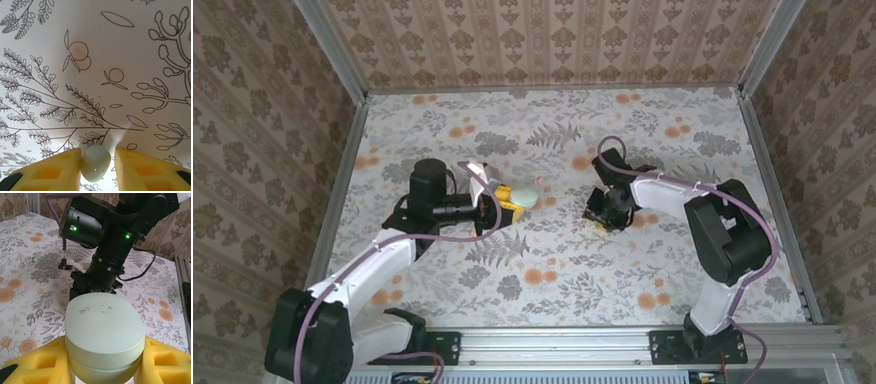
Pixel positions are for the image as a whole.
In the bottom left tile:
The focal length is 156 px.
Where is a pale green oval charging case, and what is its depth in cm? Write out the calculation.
Location: (104, 334)
Opposite edges: (65, 338), (144, 338)
Size in pixels = 144 − 65 = 79 px
True size ≈ 3.4 cm
Depth = focal length × true size / size in pixels = 156 × 3.4 / 79 = 6.7 cm
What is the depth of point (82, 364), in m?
0.064
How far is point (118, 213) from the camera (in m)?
0.235
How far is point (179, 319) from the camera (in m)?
0.415
